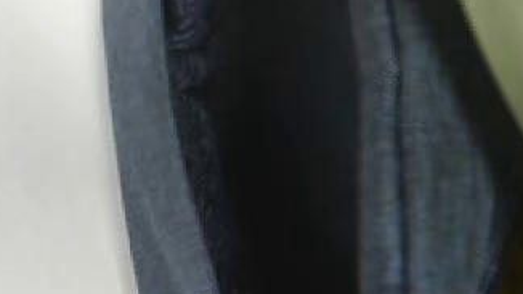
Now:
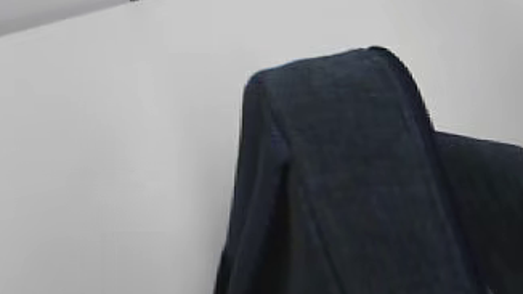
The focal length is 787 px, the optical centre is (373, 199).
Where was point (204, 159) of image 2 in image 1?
out of view
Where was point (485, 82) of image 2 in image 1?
out of view
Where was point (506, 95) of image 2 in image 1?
out of view
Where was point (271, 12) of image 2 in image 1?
out of view
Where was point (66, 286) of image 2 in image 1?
out of view
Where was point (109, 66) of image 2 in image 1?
out of view
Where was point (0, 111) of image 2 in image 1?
out of view
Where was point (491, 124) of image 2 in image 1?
out of view
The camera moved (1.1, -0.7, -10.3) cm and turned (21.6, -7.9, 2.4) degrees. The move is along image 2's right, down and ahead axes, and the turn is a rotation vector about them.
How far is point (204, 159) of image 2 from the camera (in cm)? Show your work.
Match in image 1: out of view, so can't triangulate
Estimated depth ≈ 44.5 cm
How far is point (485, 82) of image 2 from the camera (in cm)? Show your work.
Match in image 1: out of view, so can't triangulate
Estimated depth ≈ 48.7 cm
